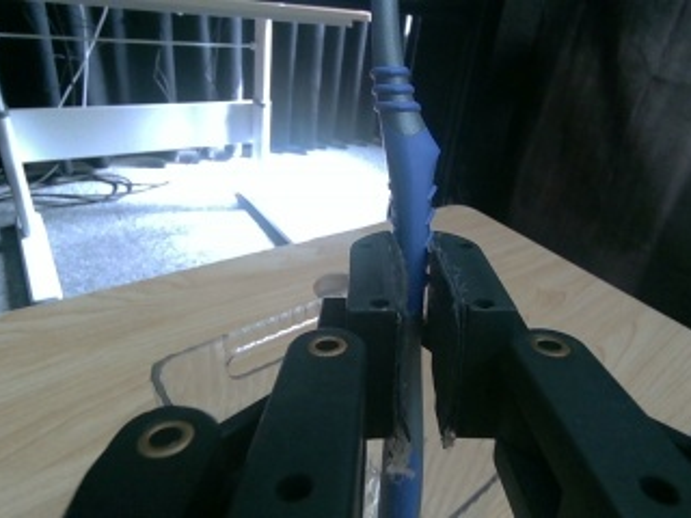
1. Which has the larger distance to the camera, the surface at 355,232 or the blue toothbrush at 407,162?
The more distant is the surface at 355,232.
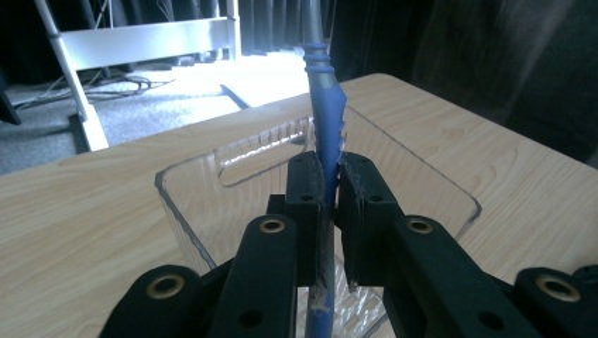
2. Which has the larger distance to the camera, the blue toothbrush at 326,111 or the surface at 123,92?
The more distant is the surface at 123,92.
